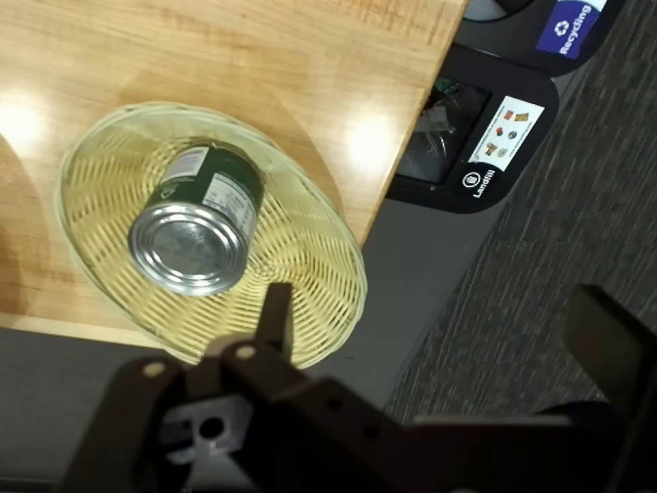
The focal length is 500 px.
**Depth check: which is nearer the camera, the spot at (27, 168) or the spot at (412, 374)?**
The spot at (27, 168).

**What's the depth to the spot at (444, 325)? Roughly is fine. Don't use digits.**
One hundred ninety-four centimetres.

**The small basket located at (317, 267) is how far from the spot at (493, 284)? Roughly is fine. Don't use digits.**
One hundred fifty-seven centimetres.

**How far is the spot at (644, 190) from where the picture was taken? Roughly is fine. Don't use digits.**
One hundred sixty-six centimetres.

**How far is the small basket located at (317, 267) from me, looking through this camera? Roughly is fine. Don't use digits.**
Forty centimetres.

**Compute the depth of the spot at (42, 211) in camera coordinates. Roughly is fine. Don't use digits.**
Thirty-six centimetres.

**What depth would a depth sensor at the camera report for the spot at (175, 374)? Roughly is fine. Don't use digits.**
Ten centimetres.

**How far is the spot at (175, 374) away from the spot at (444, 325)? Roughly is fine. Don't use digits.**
One hundred ninety-two centimetres.

